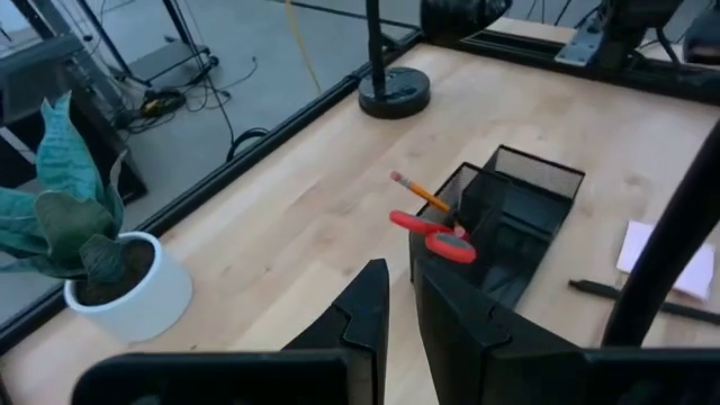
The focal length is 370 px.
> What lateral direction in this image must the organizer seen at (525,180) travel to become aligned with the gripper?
left
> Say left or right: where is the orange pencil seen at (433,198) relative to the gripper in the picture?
right
